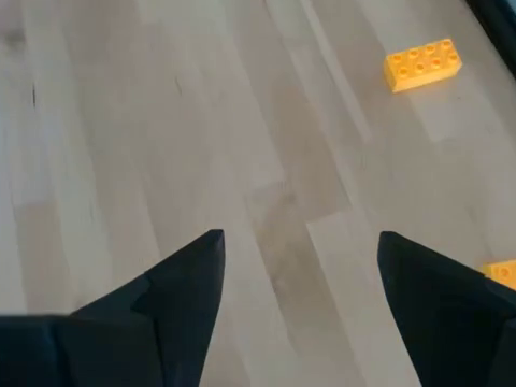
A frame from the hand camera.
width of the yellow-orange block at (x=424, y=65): 0.035 m
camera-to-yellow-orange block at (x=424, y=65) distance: 0.332 m
